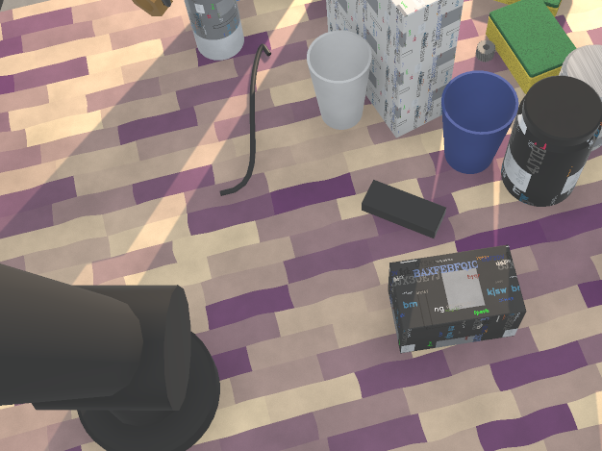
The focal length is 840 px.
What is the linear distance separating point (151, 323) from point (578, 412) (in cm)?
43.5

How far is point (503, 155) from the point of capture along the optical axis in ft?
3.160

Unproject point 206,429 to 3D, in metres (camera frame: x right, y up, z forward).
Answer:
(-0.094, -0.203, 0.842)

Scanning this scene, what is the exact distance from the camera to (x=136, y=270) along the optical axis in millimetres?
931

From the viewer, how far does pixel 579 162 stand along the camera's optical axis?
847 millimetres

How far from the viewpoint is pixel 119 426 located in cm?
82.2

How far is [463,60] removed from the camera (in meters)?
1.024

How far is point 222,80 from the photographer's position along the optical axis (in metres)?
1.035

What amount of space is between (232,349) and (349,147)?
0.273 meters

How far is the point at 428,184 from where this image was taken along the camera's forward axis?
95.3 cm

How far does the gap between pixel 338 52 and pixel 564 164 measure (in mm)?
279

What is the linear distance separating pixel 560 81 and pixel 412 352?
312 millimetres

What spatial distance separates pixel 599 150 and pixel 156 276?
0.520 metres

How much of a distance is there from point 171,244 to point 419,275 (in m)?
0.287

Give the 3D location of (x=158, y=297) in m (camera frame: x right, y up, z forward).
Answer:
(-0.118, -0.060, 0.699)

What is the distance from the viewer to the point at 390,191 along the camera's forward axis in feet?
3.053

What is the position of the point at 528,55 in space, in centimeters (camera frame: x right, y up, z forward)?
(26.4, 19.7, 97.2)

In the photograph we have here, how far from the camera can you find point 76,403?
2.291 feet
